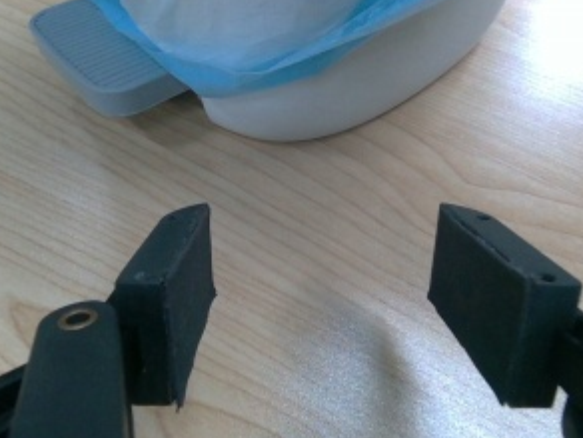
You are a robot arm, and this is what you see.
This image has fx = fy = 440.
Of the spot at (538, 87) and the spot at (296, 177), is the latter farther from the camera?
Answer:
No.
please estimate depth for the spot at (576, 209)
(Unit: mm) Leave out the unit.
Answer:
155
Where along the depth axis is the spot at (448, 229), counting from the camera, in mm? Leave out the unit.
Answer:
94
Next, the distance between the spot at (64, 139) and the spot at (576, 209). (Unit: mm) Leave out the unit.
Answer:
194
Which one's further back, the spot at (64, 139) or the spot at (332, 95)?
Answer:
spot at (64, 139)
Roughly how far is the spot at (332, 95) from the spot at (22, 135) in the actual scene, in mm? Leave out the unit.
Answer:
124
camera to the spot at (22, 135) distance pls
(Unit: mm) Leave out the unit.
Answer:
171
